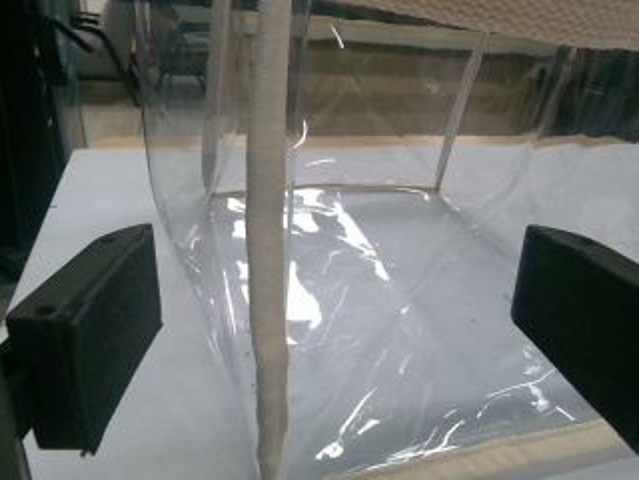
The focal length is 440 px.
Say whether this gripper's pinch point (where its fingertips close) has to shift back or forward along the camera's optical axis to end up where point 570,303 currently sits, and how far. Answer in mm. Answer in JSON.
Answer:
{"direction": "back", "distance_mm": 23}

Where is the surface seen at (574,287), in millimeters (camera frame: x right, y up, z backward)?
(51, -9, -90)

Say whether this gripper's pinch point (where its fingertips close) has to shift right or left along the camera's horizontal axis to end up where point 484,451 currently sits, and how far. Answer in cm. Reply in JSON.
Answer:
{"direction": "right", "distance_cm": 5.9}

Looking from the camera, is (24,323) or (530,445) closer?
(24,323)

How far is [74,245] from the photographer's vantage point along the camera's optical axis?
0.838 feet

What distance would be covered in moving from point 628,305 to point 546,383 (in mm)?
151

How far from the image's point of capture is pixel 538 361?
0.223 m

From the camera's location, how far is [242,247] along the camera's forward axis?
0.273m

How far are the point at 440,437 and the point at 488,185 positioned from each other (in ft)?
1.018

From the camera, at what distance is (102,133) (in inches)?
94.68

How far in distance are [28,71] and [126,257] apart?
1316 mm

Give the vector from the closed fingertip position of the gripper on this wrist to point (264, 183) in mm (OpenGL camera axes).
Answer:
(-16, 21, 8)

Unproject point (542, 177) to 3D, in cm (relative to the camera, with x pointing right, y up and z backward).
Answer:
(22.3, 6.3, -45.0)

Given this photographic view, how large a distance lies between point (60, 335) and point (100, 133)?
2709 mm

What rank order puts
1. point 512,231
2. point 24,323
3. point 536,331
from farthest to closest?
1. point 512,231
2. point 536,331
3. point 24,323

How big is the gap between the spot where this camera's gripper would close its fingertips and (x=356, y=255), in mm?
174

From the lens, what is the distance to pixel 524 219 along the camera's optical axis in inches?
14.86

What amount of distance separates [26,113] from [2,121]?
10.0 cm

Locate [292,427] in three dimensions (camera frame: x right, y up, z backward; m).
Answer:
(-0.011, -0.075, -0.172)

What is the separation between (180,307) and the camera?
0.230m

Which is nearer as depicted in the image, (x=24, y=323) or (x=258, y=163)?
(x=24, y=323)

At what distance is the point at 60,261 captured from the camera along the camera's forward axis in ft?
0.788

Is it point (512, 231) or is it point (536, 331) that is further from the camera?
point (512, 231)

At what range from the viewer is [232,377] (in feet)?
0.642

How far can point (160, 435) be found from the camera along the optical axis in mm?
169

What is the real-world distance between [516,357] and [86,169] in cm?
34.4

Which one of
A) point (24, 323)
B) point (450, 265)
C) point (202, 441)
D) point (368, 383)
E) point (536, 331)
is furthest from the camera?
point (450, 265)
